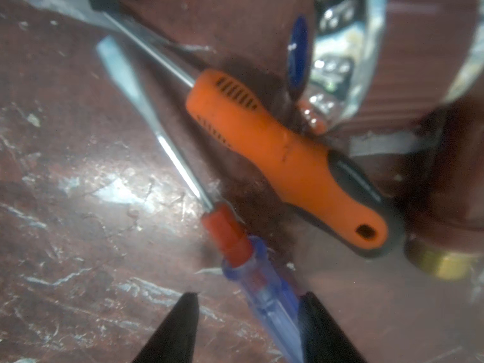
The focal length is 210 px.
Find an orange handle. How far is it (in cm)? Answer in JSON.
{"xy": [316, 180], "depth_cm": 6.6}
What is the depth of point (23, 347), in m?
0.132
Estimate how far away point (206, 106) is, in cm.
6.5
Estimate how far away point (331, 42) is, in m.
0.042
